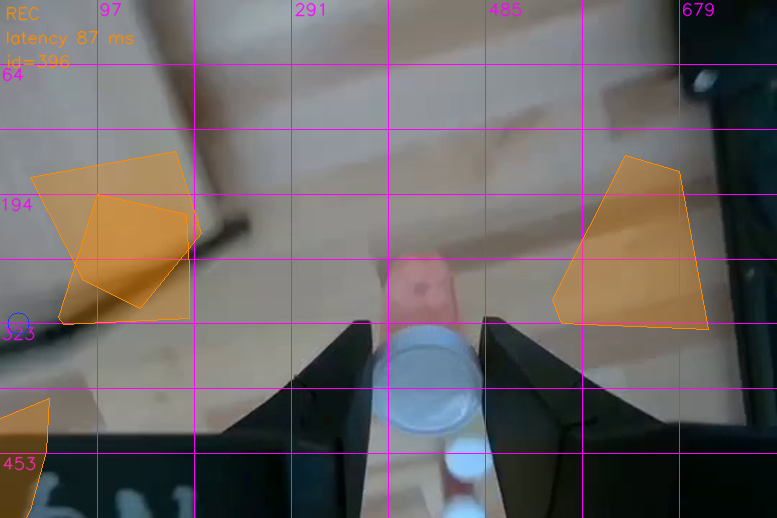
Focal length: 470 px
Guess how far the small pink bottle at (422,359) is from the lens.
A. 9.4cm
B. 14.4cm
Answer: A
